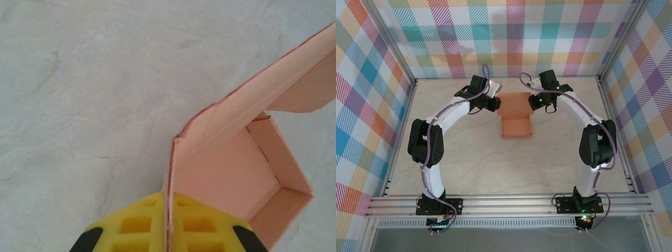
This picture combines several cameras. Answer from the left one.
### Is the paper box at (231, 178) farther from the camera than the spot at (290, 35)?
no

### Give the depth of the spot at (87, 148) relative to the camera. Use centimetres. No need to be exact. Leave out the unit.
22

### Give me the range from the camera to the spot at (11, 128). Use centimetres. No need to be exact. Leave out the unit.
21

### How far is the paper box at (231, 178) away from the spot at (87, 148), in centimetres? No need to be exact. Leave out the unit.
17

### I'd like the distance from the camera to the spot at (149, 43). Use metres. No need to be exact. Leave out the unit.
0.28

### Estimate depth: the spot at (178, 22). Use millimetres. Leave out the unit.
301

